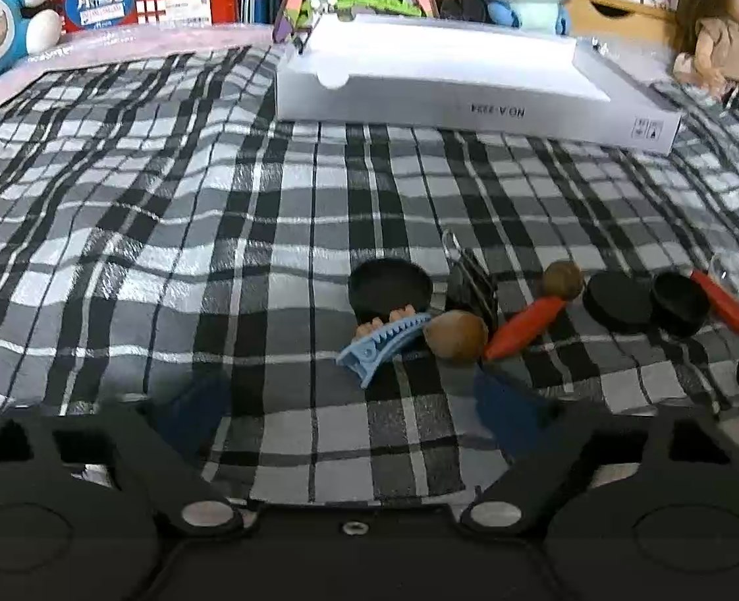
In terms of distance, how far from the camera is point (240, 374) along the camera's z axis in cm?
16.6

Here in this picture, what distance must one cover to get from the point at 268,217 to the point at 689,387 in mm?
204

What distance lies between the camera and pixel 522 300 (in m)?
0.202

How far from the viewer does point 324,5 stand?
17.63 inches

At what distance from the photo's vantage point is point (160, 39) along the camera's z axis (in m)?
0.457

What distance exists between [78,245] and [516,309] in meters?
0.194

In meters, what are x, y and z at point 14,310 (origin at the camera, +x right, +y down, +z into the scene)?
(-0.153, 0.008, 0.172)

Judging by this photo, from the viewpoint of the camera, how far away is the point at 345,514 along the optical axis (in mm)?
64

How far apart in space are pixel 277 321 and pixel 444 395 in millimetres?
67

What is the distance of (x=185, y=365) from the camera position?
165mm

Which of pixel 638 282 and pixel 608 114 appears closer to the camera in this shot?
pixel 638 282

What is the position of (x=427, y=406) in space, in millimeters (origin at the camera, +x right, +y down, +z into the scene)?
(19, 36, 161)

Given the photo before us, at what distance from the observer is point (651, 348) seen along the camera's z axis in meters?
0.181

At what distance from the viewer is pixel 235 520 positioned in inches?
2.38

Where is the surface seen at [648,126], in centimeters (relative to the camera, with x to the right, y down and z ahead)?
(20.7, -12.2, 30.3)

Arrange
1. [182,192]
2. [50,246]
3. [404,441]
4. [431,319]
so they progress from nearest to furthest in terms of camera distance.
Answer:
[404,441], [431,319], [50,246], [182,192]

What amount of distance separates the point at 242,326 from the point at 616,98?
39.9cm

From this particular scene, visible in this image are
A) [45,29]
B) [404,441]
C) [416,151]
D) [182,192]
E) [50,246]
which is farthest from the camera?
[45,29]

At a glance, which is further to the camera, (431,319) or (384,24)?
(384,24)

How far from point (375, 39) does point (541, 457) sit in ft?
1.573

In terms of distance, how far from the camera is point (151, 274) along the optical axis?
0.191 m

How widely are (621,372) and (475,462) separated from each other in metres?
0.073
